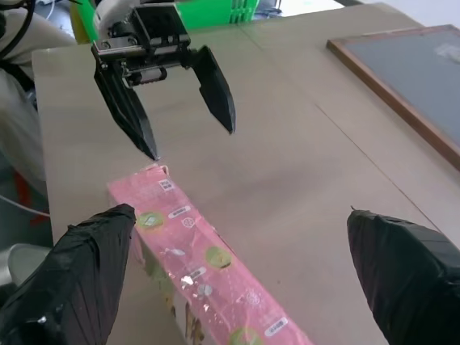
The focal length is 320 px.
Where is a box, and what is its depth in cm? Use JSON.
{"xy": [242, 335], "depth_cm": 21.9}
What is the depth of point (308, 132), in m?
0.423
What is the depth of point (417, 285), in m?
0.068
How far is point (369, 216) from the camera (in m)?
0.091
